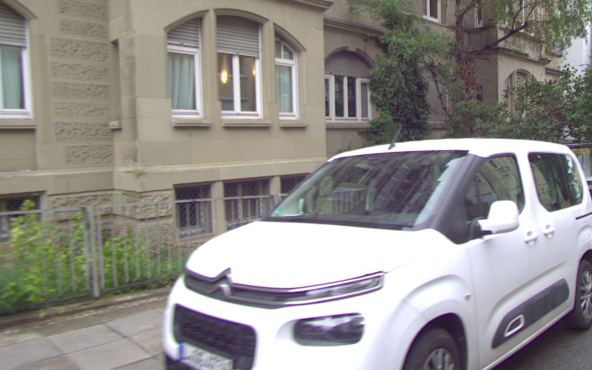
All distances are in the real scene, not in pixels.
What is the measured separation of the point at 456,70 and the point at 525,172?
10.6 meters

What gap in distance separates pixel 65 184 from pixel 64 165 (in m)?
0.34

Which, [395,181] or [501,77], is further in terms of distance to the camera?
[501,77]

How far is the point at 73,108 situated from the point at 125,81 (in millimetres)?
945

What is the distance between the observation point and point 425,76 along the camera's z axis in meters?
14.5

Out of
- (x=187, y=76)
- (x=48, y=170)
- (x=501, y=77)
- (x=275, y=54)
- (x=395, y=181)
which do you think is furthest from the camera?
(x=501, y=77)

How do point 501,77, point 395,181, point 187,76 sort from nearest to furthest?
point 395,181, point 187,76, point 501,77

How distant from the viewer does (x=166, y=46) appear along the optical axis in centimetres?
840

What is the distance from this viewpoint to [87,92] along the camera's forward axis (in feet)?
27.9

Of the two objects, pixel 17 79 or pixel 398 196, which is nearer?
pixel 398 196

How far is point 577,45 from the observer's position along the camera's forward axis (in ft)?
78.5

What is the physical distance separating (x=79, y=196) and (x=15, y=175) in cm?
96

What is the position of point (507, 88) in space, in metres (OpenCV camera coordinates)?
(6.51, -2.84, 14.30)

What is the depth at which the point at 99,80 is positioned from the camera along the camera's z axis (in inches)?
338

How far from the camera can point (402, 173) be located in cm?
511

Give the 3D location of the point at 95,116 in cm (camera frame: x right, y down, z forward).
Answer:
(-336, -112, 857)

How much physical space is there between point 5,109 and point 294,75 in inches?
205

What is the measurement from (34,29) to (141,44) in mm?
1625

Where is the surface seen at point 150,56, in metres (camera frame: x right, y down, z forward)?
(-2.34, -2.03, 8.12)

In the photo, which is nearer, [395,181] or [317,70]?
[395,181]

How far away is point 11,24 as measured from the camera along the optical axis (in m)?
7.92

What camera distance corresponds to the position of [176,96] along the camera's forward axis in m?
8.89

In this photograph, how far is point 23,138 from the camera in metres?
8.03
